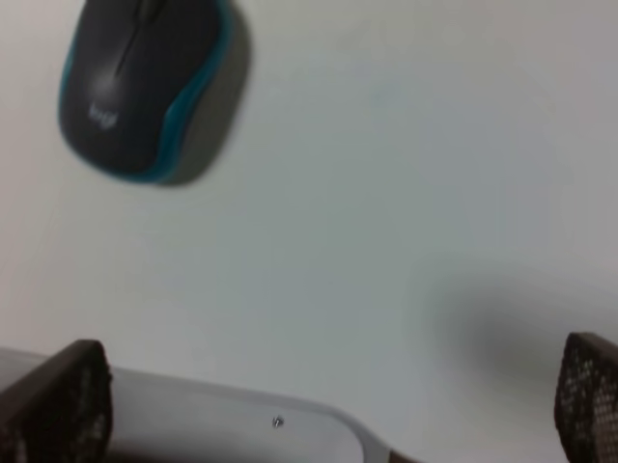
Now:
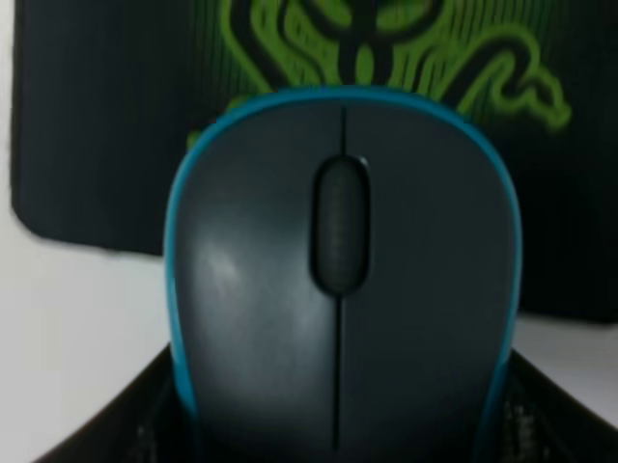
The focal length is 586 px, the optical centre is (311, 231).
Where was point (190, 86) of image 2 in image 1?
out of view
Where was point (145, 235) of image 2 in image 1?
out of view
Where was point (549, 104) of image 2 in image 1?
out of view
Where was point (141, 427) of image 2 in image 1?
on the gripper
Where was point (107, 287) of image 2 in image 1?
out of view
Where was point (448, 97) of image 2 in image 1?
out of view
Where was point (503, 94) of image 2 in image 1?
out of view
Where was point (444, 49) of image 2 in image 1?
out of view
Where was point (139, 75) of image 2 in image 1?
out of view
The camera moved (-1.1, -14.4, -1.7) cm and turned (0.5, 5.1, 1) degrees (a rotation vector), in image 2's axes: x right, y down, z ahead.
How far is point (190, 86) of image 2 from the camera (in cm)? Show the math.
In image 1: out of view, so can't triangulate
Depth by eye ≈ 23.6 cm
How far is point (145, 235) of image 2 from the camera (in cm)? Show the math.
In image 1: out of view, so can't triangulate
Depth by eye ≈ 25.5 cm
